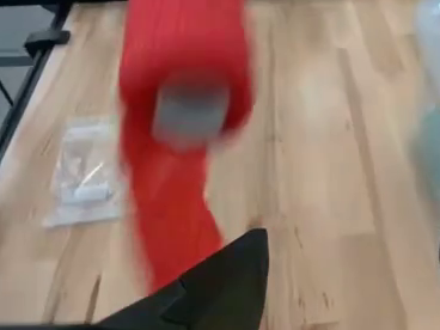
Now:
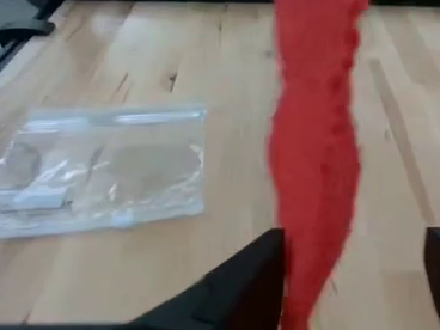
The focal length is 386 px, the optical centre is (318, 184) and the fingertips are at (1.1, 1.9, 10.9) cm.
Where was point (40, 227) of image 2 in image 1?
[95, 214]
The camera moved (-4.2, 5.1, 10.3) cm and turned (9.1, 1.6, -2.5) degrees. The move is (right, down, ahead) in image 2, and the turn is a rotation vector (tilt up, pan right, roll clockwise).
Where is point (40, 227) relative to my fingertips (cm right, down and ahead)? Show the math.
Match in image 1: (95, 214)
Lens distortion: small
Corrected for the turn = (95, 214) rotated by (-9.1, -1.6, 2.5) degrees = (72, 267)
Disparity in y = 267 - 227 = 40 px
Pixels from centre = 267 - 184 = 83 px
Depth = (focal length * move down - pixels from centre * move ahead) / disparity = (386 * 5.1 - 83 * 10.3) / 40 = (1968.6 - 854.9) / 40 = 1113.7 / 40 = 27.8 cm
Right of the camera ≈ -20.3 cm
Down from the camera ≈ 3.2 cm
From the fingertips = (right, down, depth) - fingertips = (-20.3, 3.2, 27.8) - (1.1, 1.9, 10.9) = (-21.4, 1.3, 16.9) cm
Between the fingers? no
